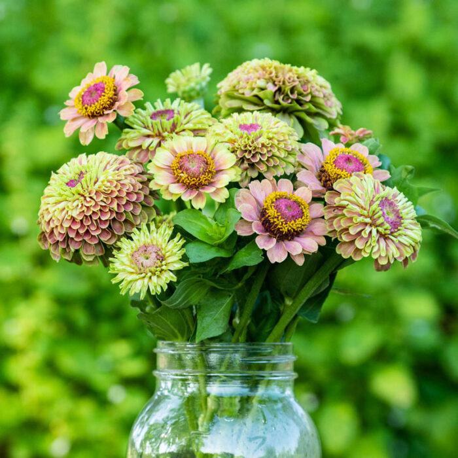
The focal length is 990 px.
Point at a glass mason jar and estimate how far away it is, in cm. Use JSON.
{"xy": [224, 404], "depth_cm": 50.7}
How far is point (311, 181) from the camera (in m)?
0.48
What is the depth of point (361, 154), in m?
0.50
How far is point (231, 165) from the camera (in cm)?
47.7
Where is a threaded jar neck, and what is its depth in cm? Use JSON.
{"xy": [225, 361], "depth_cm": 50.4}
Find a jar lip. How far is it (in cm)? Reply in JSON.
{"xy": [217, 347], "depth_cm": 50.3}
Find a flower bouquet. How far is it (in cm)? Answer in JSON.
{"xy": [228, 238], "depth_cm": 48.7}
